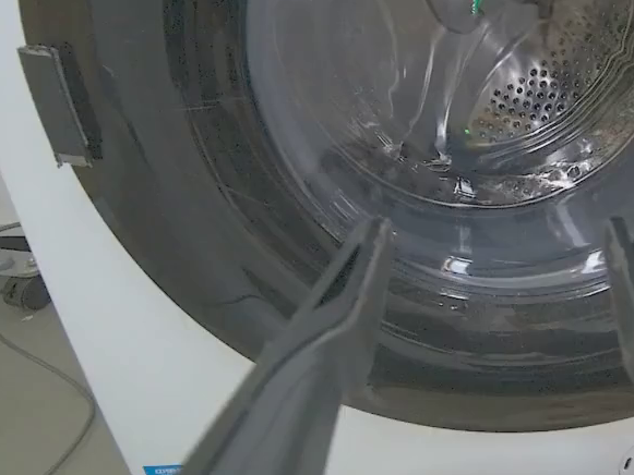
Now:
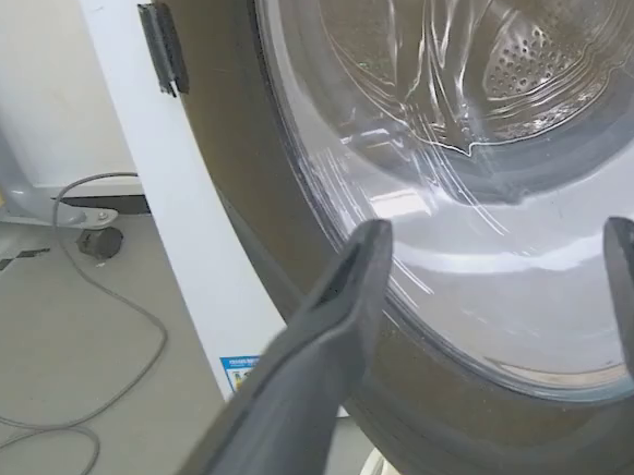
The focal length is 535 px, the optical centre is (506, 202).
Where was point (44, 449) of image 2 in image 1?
out of view
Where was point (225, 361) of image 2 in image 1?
[149, 470]
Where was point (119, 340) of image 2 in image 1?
[37, 415]
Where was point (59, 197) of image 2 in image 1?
out of view
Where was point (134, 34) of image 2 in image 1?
[18, 83]
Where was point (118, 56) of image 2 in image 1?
[0, 106]
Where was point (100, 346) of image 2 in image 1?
[14, 423]
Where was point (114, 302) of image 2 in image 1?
[36, 366]
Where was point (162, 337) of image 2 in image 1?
[89, 412]
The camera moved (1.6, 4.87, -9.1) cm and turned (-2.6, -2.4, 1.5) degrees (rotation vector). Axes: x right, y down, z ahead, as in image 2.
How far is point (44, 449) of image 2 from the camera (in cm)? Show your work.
Same point in image 1: out of view, so can't triangulate
Depth ≈ 61.6 cm
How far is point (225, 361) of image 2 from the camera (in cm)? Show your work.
Same point in image 1: (149, 470)
Lens distortion: too large to triangulate
Depth ≈ 55.8 cm
